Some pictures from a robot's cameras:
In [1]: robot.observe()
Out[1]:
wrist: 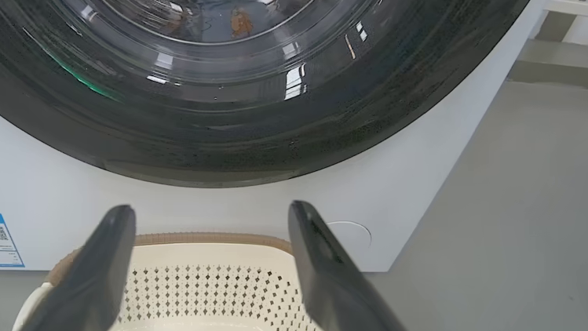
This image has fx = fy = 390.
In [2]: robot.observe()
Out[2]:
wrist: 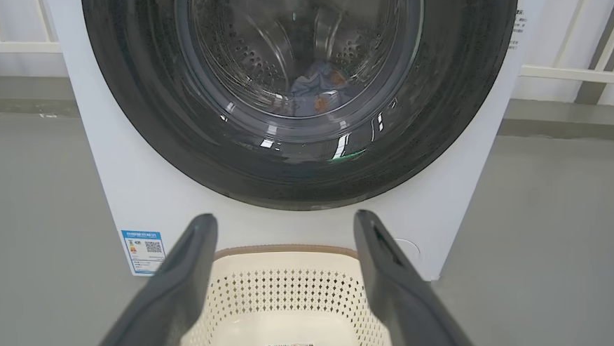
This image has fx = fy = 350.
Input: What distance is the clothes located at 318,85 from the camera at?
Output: 46.2 centimetres.
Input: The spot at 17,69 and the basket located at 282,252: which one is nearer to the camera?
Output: The basket located at 282,252.
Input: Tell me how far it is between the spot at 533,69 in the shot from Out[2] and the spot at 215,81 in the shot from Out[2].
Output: 131.8 centimetres.
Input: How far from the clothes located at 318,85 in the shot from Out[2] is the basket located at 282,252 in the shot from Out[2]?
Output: 26.8 centimetres.
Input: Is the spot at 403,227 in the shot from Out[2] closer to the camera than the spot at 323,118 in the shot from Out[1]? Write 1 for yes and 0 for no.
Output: 0
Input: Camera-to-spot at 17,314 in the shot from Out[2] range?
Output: 54.7 centimetres.
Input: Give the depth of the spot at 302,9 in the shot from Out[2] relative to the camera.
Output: 41.0 centimetres.
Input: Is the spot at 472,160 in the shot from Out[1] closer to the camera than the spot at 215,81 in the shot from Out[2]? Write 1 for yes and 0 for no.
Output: 0
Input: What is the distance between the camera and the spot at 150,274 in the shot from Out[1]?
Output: 42.5 centimetres.
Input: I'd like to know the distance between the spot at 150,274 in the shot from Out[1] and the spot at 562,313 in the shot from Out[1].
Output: 59.1 centimetres.
